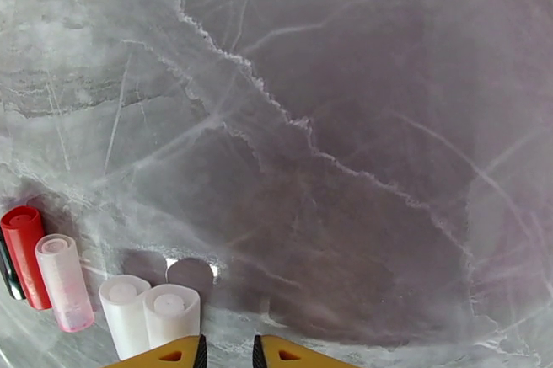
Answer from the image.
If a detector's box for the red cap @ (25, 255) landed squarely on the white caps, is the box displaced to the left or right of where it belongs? right
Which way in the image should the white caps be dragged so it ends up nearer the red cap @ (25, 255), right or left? left
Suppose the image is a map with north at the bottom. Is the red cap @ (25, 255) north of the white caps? no
